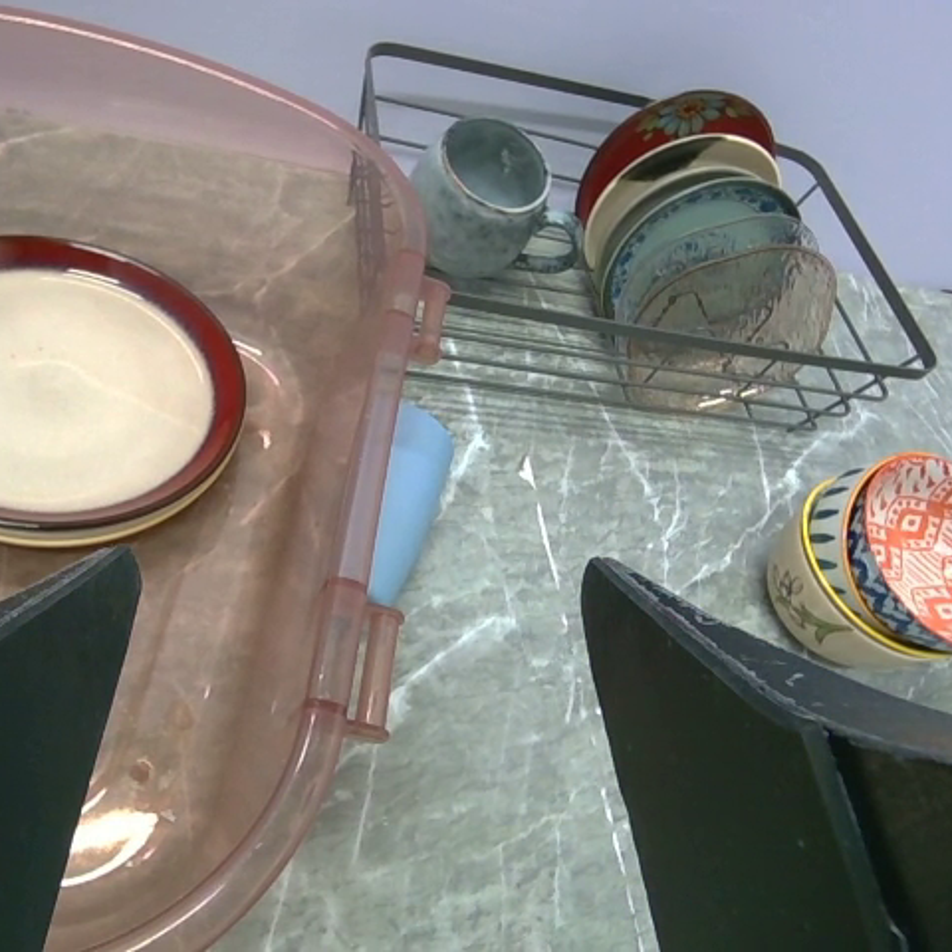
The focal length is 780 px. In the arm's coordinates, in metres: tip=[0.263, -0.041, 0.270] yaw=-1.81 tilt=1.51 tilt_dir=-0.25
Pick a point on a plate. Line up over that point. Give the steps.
Plate: pixel (30, 385)
Going straight down, the gripper lands at: (252, 764)
Error right in the picture ≈ -0.130 m
Error up in the picture ≈ 0.202 m
Picture right, in the arm's axes = (cos(yaw), sin(yaw)) = (cos(-1.81), sin(-1.81)) = (-0.237, -0.972)
Picture up, in the arm's axes = (-sin(yaw), cos(yaw)) = (0.972, -0.237)
Move = error right * picture right + error up * picture up = -0.130 * (-0.237, -0.972) + 0.202 * (0.972, -0.237) = (0.227, 0.078) m
New position = tip + move = (0.263, -0.041) + (0.227, 0.078) = (0.490, 0.037) m
Length of the move = sqrt(0.227^2 + 0.078^2) = 0.240 m
Lined up before the move (within 0.02 m)? 0.240 >= 0.02, so no
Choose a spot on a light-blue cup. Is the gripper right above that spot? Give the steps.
Light-blue cup: pixel (419, 467)
Going straight down, the gripper lands at: (252, 764)
Error right in the picture ≈ 0.075 m
Error up in the picture ≈ 0.175 m
Picture right, in the arm's axes = (cos(yaw), sin(yaw)) = (cos(-1.81), sin(-1.81)) = (-0.237, -0.972)
Picture up, in the arm's axes = (-sin(yaw), cos(yaw)) = (0.972, -0.237)
Move = error right * picture right + error up * picture up = 0.075 * (-0.237, -0.972) + 0.175 * (0.972, -0.237) = (0.152, -0.114) m
New position = tip + move = (0.263, -0.041) + (0.152, -0.114) = (0.415, -0.155) m
Length of the move = sqrt(0.152^2 + (-0.114)^2) = 0.190 m
Lined up (within 0.02 m)? 0.190 >= 0.02, so no
